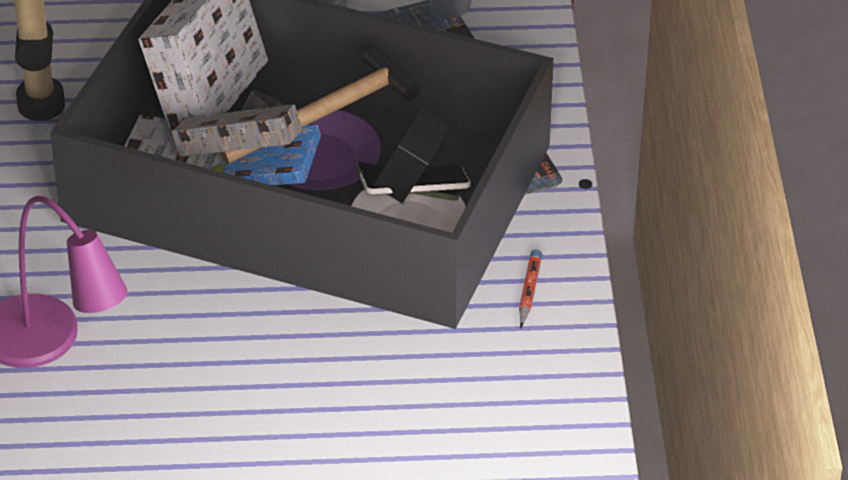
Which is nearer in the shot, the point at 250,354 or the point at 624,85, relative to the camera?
the point at 250,354

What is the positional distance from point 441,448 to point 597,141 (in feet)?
6.327

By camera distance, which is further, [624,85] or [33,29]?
[624,85]

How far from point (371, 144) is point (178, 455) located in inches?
25.08

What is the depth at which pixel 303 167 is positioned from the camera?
385.2cm

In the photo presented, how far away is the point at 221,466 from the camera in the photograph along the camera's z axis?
3.652 meters

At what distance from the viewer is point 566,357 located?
3.795m

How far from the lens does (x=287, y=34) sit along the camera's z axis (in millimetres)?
4126

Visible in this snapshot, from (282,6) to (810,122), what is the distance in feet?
5.800

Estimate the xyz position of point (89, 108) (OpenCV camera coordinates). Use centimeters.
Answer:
(-47.3, -18.6, 394.8)

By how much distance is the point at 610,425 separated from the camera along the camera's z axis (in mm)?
3706

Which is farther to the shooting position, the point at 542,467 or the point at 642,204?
the point at 642,204

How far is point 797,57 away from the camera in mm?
5705

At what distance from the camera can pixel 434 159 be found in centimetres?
407.6

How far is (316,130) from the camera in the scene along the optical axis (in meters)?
3.921

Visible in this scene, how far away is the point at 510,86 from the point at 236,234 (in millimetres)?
471

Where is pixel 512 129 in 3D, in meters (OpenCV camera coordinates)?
(0.123, -0.153, 3.873)

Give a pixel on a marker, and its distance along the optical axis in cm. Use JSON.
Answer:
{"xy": [529, 285], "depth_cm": 387.0}
